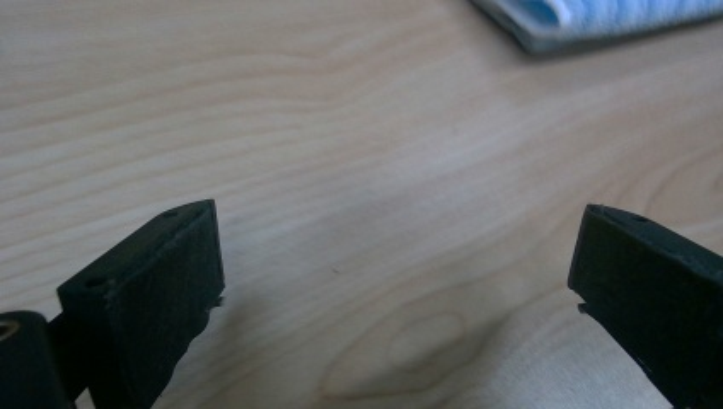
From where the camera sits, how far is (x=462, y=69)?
164 mm

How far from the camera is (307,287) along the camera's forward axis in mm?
111

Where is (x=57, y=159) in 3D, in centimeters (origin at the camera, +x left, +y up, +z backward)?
(10.3, 1.5, -12.4)

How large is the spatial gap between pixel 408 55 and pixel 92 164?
130mm

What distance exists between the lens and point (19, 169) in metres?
0.121

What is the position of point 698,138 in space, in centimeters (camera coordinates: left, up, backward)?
(-14.1, 2.8, -15.4)

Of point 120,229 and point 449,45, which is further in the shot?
point 449,45

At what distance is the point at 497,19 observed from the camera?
0.600 ft

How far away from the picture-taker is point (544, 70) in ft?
0.551

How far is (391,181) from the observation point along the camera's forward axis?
13.2 centimetres

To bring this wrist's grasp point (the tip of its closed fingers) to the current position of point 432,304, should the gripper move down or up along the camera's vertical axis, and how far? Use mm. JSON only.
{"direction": "down", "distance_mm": 22}

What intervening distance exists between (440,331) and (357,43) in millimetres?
126

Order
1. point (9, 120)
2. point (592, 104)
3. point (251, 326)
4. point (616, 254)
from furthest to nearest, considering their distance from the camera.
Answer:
point (592, 104) → point (9, 120) → point (251, 326) → point (616, 254)

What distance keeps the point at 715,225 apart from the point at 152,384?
18.0 centimetres

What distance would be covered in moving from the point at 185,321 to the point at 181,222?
0.020 meters

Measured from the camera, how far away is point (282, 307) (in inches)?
4.22

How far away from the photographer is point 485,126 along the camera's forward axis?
0.487ft

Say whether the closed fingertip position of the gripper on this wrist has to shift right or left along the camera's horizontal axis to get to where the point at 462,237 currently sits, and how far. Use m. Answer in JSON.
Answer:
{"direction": "right", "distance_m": 0.024}

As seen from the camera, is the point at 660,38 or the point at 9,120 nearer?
the point at 9,120

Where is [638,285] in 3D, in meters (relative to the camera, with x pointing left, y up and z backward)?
(-0.054, -0.016, -0.072)

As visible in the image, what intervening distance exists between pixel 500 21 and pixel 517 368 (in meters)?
0.158

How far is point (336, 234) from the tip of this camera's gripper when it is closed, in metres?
0.019

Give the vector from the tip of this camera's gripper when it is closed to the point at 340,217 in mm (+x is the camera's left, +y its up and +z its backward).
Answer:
(17, 3, -10)

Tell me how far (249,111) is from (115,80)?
5.4 cm

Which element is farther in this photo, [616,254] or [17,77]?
[17,77]

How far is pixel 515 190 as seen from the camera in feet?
0.441

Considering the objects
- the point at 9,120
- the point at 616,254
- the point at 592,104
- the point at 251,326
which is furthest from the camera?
the point at 592,104
